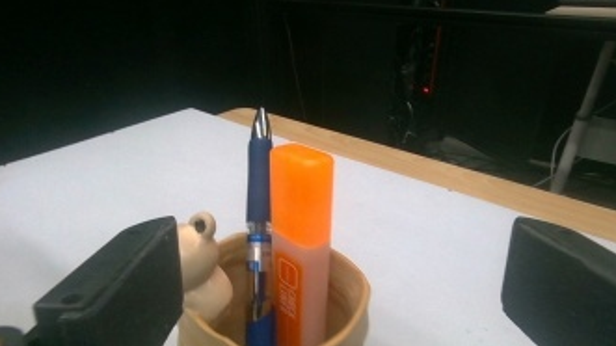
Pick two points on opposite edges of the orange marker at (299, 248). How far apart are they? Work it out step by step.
Real span ≈ 2.5 cm
Opposite edges: (272, 248), (329, 250)
Apparent span = √((329 - 272)² + (250 - 248)²) = 57 px
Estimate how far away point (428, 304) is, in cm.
25.7
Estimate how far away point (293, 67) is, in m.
1.402
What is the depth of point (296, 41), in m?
1.377
